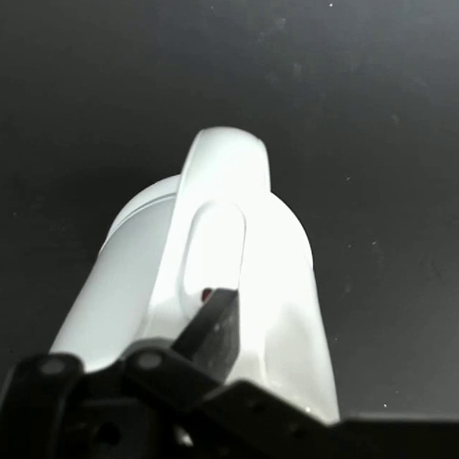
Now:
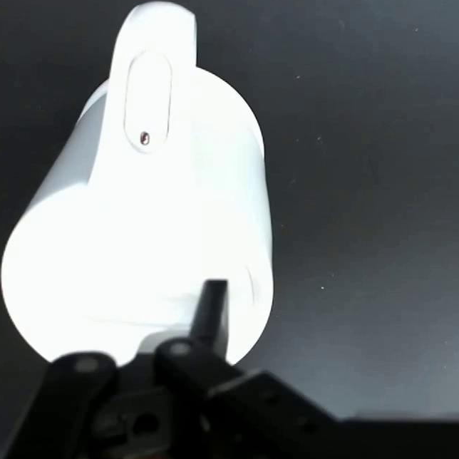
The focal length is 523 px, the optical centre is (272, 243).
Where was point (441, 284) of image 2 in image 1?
out of view
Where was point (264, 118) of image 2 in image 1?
[312, 224]
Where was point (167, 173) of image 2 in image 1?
hidden
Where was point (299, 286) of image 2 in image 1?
[358, 406]
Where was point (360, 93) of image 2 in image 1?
[420, 190]
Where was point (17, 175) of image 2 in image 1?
[40, 301]
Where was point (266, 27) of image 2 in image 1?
[311, 128]
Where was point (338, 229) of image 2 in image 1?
[401, 340]
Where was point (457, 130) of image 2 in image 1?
out of view
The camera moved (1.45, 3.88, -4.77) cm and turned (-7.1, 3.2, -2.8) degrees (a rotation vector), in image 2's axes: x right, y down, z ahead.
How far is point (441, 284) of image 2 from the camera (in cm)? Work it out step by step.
Match in image 1: out of view, so can't triangulate
Depth by eye: about 48.7 cm
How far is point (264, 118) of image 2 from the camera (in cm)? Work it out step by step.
Match in image 1: (312, 224)
Lens distortion: small
Without the rotation = (312, 224) rotated by (7.1, -3.2, 2.8) degrees = (285, 160)
Shift in y = 160 - 118 = 42 px
Pixels from centre = 160 - 243 = -83 px
Depth = (focal length * move down - pixels from centre * move ahead) / shift = (523 * 3.88 - (-83) * (-4.77)) / 42 = (2029.24 - 395.91) / 42 = 1633.33 / 42 = 38.9 cm
